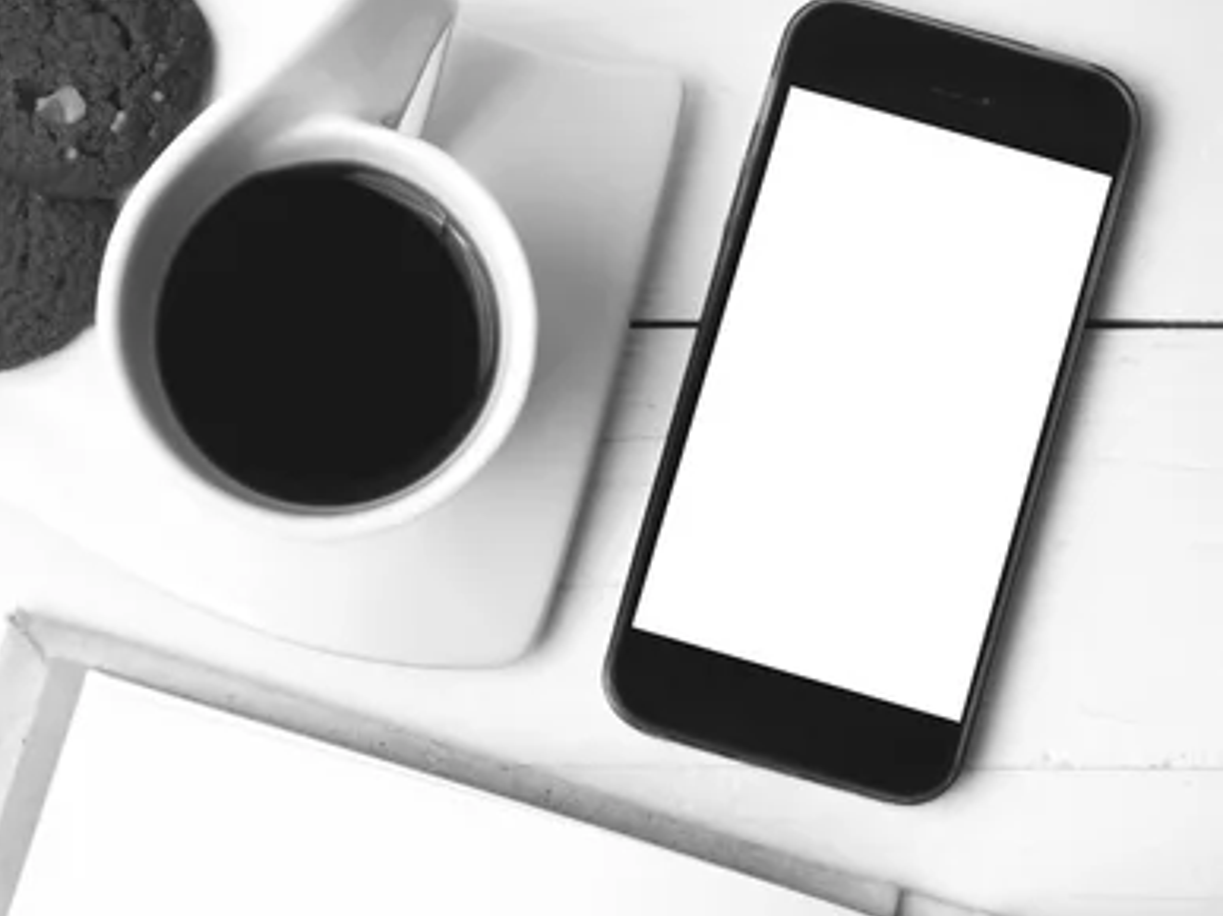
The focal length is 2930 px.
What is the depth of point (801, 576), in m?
0.492
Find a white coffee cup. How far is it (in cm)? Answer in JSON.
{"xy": [365, 140], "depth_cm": 43.8}
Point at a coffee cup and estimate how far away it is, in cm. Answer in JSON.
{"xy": [327, 285], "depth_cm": 45.2}
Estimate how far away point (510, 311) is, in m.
0.443
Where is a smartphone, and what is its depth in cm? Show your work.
Pixel: (870, 402)
Edge pixels: (769, 762), (971, 36)
Span in the image = √((971 - 769)² + (762 - 36)²) = 754 px
Actual span ≈ 12.7 cm
Distance from the camera = focal length · actual span / span in the image = 2930 · 12.7 / 754 = 49.4 cm
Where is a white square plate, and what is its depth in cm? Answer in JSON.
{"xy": [58, 412], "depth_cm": 47.9}
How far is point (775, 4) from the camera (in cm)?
50.1
